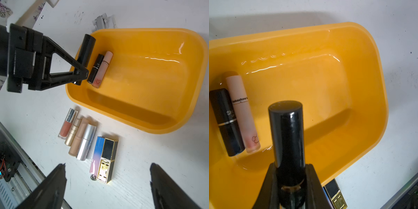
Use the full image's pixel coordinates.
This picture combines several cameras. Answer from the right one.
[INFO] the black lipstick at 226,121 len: 7.5 centimetres.
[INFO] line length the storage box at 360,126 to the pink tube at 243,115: 18.7 centimetres.
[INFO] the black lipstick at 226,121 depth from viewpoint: 13.6 centimetres.
